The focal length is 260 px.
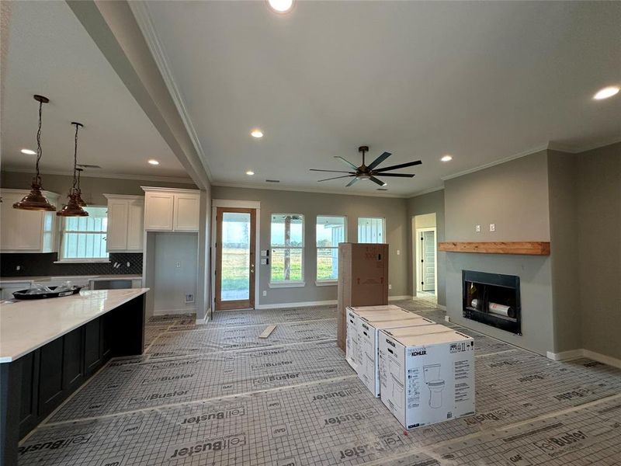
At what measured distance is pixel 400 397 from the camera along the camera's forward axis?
2.11 meters

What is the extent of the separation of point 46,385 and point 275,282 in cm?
385

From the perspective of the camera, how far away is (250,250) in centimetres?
562

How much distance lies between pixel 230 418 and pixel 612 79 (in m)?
4.17

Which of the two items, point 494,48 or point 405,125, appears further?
point 405,125

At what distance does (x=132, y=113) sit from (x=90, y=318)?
6.71 ft

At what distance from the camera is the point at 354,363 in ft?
9.68

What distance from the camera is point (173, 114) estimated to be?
2416mm

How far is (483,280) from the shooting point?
4133mm

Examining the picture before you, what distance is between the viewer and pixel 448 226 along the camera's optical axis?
4809mm

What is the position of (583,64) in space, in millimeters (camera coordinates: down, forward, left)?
(-1253, 1965, -2035)

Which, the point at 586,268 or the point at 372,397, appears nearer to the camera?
the point at 372,397

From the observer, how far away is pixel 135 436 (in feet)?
6.64

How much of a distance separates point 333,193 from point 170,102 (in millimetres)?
4263

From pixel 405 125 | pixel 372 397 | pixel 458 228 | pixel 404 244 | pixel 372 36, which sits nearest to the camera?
pixel 372 36

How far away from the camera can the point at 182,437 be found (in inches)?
79.0

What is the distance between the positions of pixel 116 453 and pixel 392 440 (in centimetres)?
198

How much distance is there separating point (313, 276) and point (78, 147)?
4.60 meters

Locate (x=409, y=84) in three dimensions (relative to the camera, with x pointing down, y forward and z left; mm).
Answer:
(-1236, 2191, -823)

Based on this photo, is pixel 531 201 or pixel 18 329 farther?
pixel 531 201

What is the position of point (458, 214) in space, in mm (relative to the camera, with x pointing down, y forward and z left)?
(-320, 4617, -2592)

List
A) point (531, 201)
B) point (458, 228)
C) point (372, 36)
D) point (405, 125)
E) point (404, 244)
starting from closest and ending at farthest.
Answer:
point (372, 36) → point (405, 125) → point (531, 201) → point (458, 228) → point (404, 244)

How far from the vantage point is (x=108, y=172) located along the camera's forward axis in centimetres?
479
